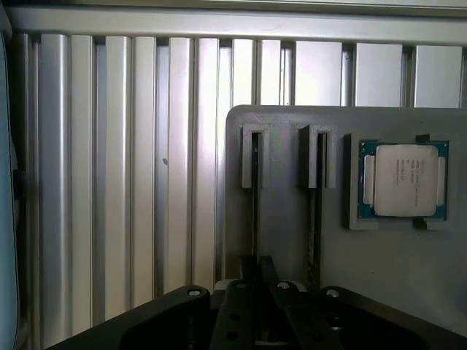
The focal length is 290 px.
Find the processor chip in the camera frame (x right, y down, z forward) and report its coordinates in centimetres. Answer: (10.1, 0.1, 16.5)
